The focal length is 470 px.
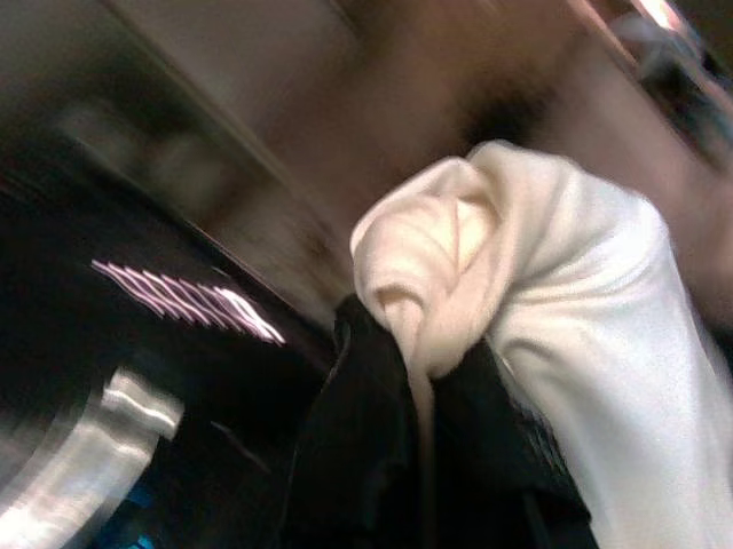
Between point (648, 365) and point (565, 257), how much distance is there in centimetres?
3.0

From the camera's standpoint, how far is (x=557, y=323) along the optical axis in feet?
0.289

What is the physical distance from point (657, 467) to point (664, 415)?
0.010 meters

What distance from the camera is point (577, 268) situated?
3.56 inches

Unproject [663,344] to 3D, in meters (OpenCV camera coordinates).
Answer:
(0.063, 0.015, 0.099)

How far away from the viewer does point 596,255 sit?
0.092 meters

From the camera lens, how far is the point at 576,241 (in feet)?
0.290

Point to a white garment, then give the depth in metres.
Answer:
(572, 286), 0.090 metres

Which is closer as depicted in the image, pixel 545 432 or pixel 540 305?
pixel 545 432

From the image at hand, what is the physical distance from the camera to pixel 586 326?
0.090m

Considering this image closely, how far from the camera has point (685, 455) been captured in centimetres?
9.3

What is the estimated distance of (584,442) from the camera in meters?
0.090

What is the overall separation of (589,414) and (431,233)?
0.154 ft

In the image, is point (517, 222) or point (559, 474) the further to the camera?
point (517, 222)

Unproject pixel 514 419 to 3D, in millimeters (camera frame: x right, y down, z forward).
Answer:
(19, 19, 60)

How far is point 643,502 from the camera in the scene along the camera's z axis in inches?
3.48

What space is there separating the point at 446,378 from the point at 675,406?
0.061 meters
